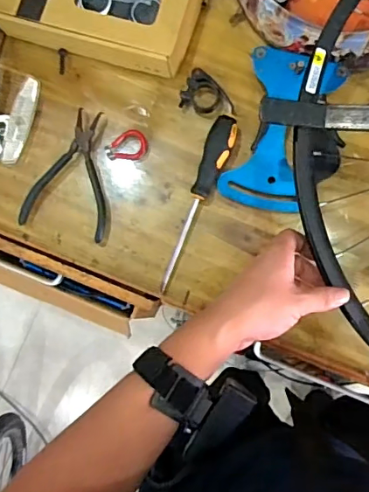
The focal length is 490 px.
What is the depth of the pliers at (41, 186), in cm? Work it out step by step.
Opposite edges: (97, 113), (97, 245)
Real span across the view ≈ 16.3 cm
Span in the image = 245 − 113 = 132 px
Depth = focal length × real span ÷ span in the image = 490 × 16.3 ÷ 132 = 60.5 cm
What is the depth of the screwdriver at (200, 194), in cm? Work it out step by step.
Opposite edges: (225, 115), (165, 292)
Real span across the view ≈ 22.6 cm
Span in the image = √((225 − 165)² + (292 − 115)²) = 187 px
Depth = focal length × real span ÷ span in the image = 490 × 22.6 ÷ 187 = 59.2 cm
